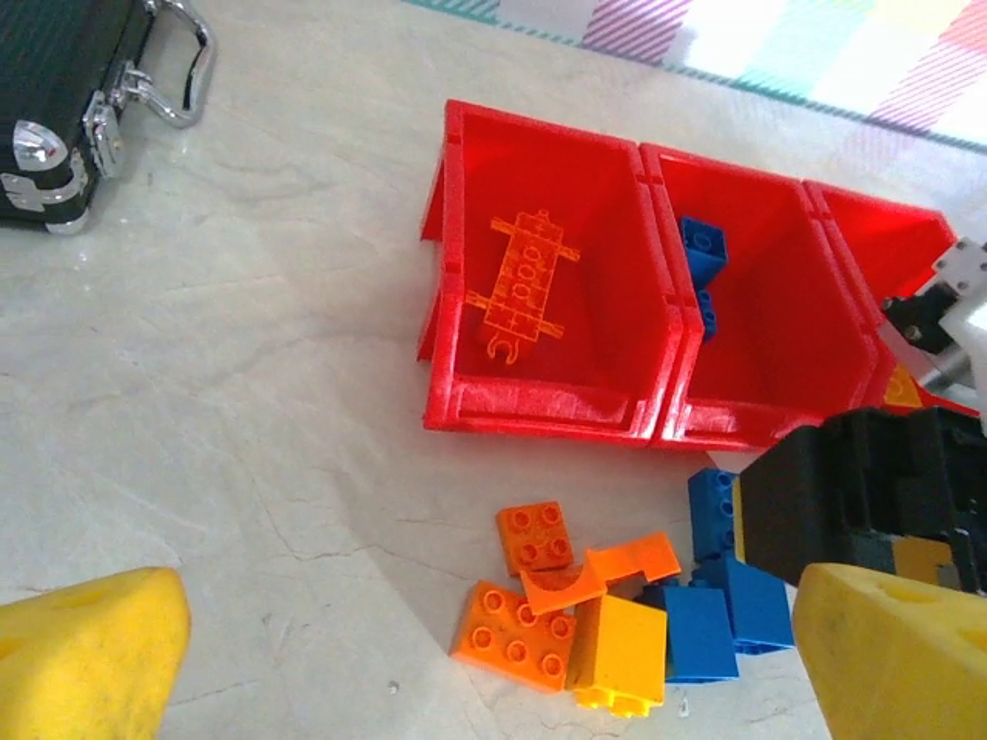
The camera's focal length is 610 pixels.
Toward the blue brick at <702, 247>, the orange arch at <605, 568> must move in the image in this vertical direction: up.
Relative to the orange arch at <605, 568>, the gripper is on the left.
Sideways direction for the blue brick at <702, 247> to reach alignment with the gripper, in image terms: left.
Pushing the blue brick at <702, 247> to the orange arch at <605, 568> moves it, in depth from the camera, closer
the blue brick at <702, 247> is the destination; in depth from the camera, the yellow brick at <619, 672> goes farther
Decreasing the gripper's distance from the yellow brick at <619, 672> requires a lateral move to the right.
